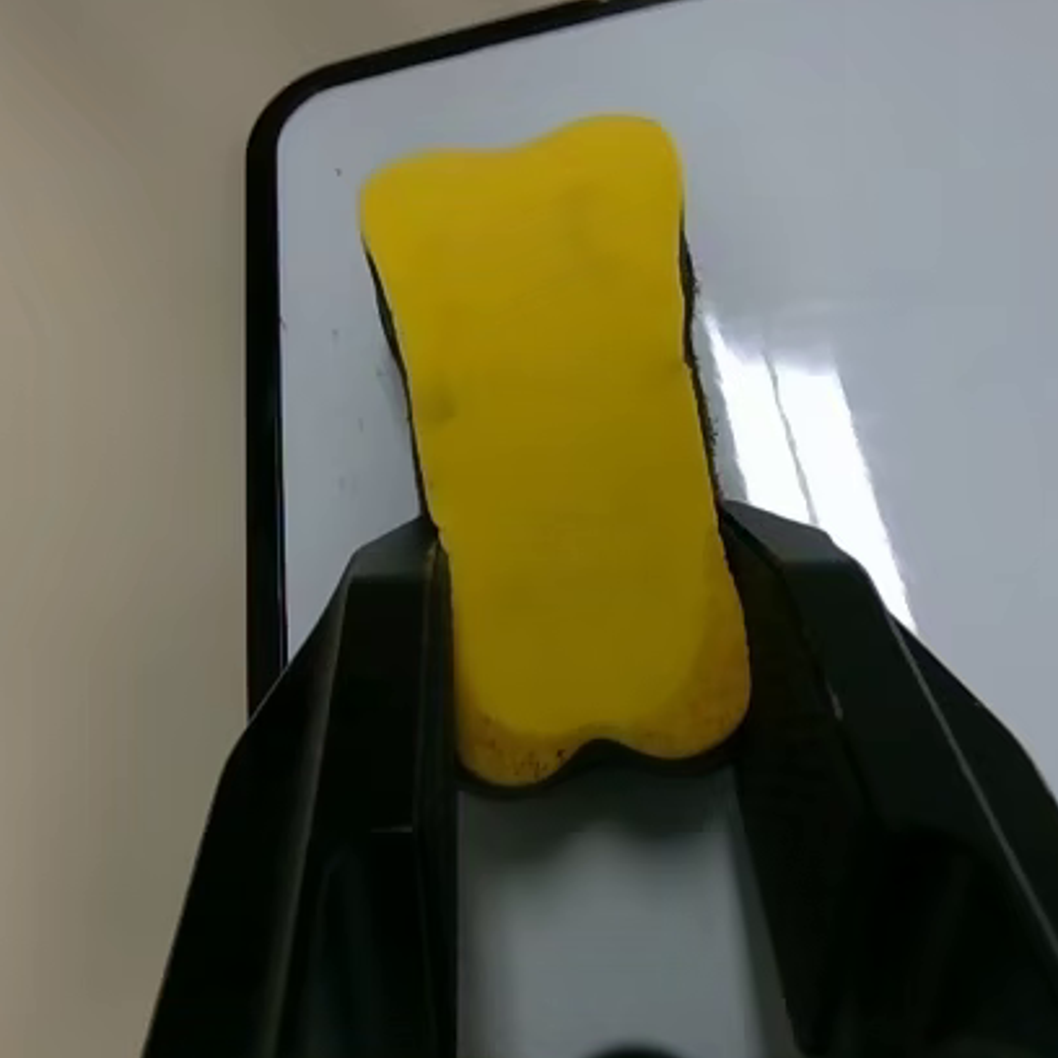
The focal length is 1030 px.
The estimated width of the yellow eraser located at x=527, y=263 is 2.6 centimeters.
